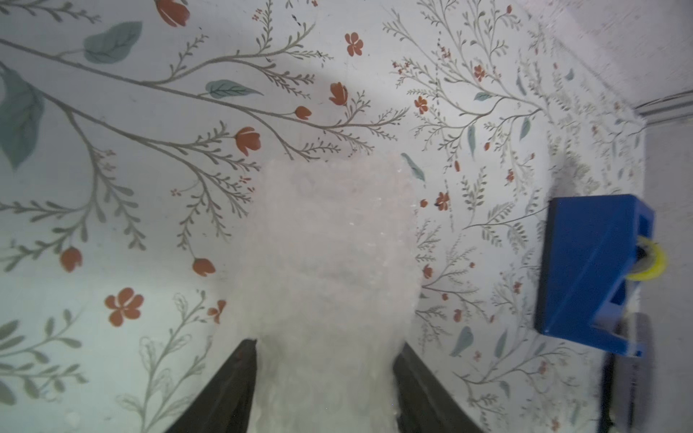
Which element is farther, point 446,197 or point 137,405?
point 446,197

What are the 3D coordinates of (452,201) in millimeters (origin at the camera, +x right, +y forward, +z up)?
(107, 215, 11)

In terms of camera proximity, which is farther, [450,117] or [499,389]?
[499,389]

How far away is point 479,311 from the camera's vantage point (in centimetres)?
22.7

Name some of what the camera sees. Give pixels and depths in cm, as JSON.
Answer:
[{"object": "flowered bench", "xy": [150, 194], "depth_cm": 12.7}, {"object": "blue tape dispenser", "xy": [588, 269], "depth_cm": 25.6}]

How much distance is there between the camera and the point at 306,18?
6.35 inches

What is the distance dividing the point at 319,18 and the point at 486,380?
32.1 centimetres

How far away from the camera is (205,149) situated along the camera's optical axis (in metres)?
0.137

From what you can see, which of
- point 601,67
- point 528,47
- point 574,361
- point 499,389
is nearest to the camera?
point 499,389

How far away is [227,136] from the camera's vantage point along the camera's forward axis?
14.2 centimetres

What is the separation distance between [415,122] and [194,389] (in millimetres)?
226

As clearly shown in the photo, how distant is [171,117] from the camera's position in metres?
0.131

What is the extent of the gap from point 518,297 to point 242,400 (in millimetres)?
284

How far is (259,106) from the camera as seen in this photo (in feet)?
0.489

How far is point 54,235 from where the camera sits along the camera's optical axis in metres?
0.112

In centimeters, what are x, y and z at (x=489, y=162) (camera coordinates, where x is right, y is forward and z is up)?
(15.4, 23.6, 4.8)

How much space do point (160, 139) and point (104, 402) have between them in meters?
0.126

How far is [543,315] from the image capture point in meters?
0.271
